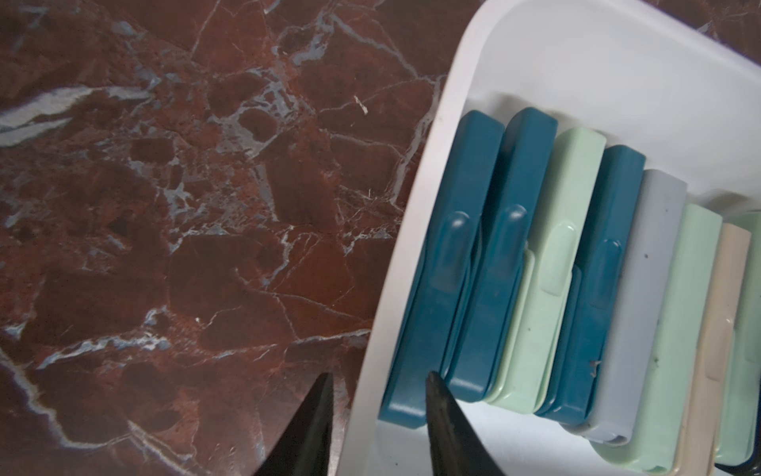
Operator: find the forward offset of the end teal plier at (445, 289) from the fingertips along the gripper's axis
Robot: 33 millimetres
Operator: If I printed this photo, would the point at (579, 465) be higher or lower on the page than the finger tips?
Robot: lower
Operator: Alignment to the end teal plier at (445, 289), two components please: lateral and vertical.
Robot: 29 millimetres to the right, then 15 millimetres up
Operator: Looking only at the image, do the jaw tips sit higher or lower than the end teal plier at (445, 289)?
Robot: lower
